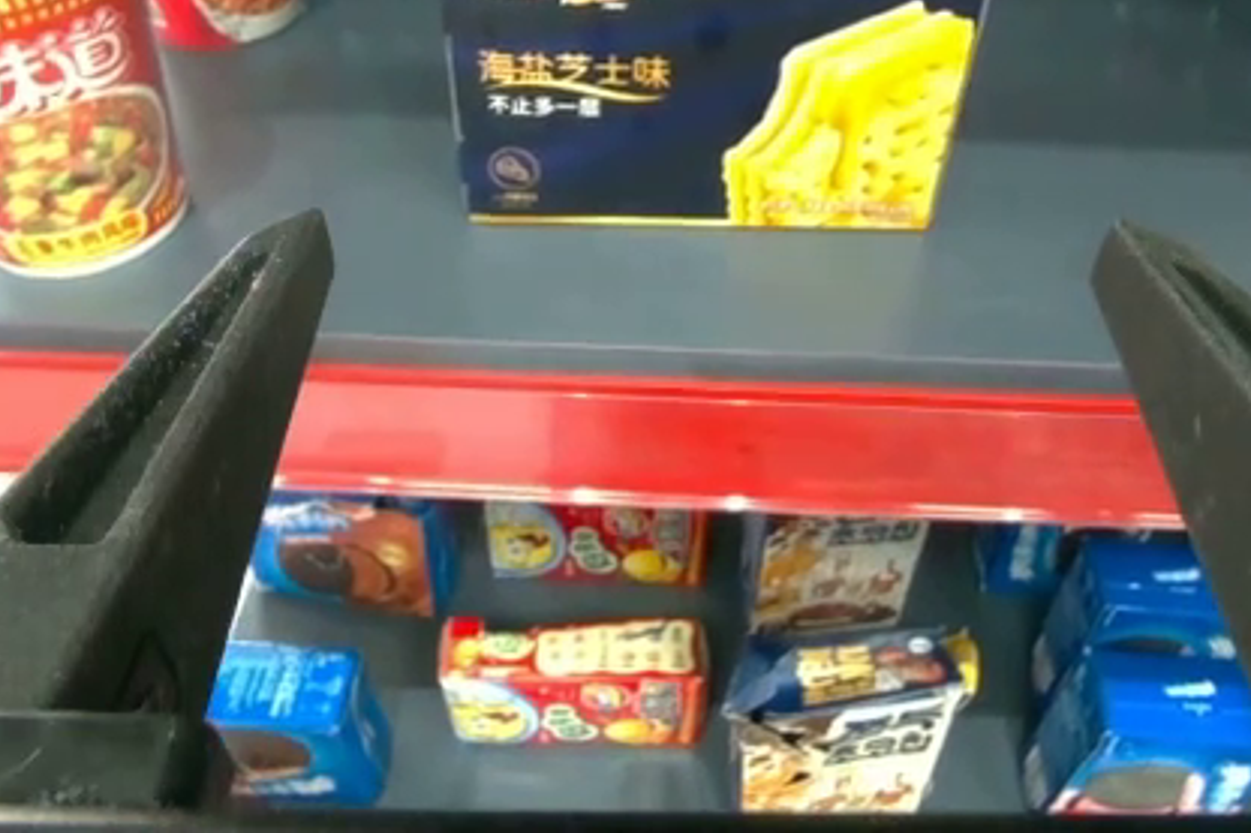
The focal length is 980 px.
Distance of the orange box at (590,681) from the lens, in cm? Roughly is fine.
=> 57 centimetres.
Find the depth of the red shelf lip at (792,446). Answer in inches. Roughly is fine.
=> 11 inches.
